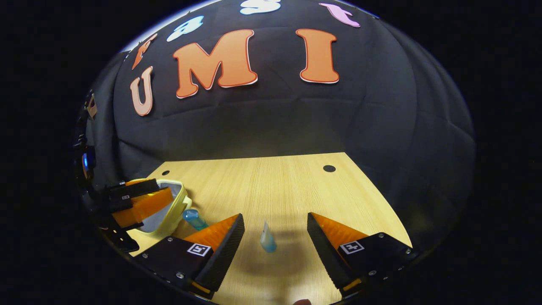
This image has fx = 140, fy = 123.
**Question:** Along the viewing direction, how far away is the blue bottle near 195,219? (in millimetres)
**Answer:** 211 millimetres

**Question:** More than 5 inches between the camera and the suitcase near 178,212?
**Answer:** yes

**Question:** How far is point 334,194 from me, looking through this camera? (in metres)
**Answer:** 0.379 metres

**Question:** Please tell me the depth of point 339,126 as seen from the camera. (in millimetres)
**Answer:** 534 millimetres

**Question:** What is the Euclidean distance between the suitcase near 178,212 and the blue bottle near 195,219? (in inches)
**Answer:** 6.9 inches

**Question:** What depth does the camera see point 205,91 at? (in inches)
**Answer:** 17.0 inches

